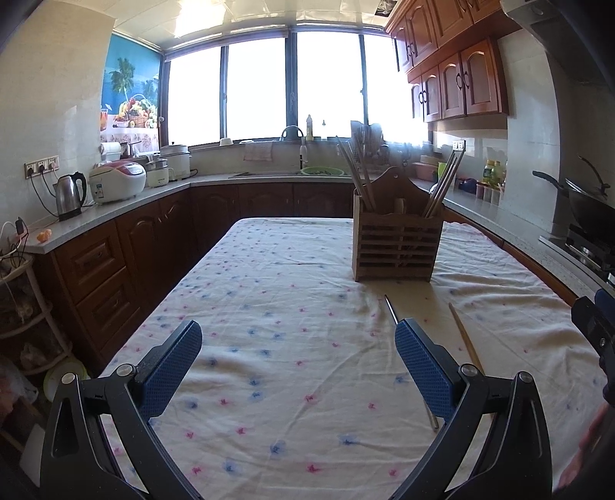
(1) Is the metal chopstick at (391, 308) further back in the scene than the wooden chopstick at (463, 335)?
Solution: yep
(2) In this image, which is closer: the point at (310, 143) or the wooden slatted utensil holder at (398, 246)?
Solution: wooden slatted utensil holder at (398, 246)
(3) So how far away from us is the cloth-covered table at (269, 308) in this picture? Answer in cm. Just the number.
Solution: 31.4
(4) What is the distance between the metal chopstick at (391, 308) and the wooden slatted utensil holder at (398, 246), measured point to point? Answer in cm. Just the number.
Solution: 10.2
